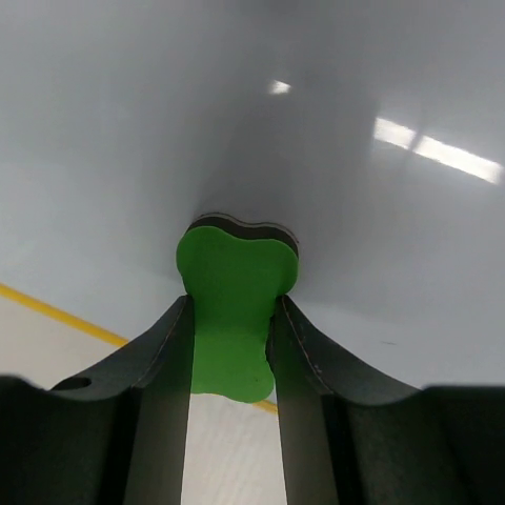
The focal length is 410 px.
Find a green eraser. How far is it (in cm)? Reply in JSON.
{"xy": [237, 265], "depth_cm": 13.5}
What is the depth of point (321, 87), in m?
0.125
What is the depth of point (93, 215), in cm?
15.8
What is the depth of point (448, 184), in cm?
13.0
